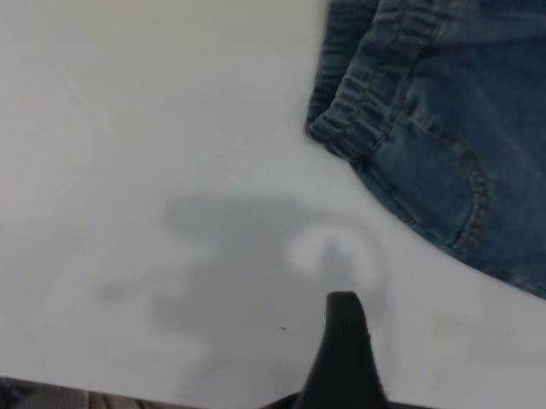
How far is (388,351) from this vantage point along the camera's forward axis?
0.359 meters

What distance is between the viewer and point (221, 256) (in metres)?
0.359

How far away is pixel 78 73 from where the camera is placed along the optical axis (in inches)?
14.54

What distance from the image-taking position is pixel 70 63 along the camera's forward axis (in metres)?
0.370

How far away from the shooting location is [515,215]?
0.360m

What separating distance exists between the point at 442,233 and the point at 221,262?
0.153 metres

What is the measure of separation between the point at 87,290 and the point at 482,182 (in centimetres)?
27.5

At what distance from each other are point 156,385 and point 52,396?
0.216 ft

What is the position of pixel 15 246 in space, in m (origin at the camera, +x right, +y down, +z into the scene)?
(-0.173, 0.024, 0.347)

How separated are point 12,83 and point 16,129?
0.033 meters

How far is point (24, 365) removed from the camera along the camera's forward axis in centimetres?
33.7

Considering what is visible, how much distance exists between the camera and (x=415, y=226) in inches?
14.43

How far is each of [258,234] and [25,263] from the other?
0.507 ft

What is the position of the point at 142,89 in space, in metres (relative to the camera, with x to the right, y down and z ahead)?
(-0.096, -0.086, 0.372)

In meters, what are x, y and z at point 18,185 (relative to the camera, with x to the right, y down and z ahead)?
(-0.175, -0.017, 0.354)

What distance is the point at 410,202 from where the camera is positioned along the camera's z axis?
0.361 m

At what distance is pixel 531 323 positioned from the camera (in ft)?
1.216
